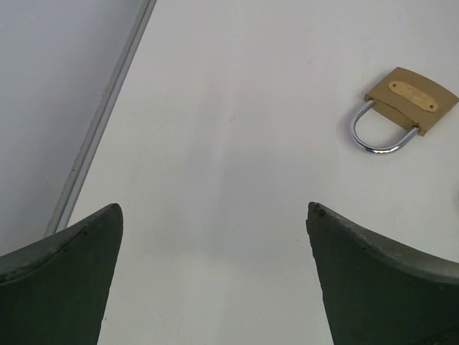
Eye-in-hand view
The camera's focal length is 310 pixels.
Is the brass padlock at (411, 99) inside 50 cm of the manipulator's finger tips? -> yes
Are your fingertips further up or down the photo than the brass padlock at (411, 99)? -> down
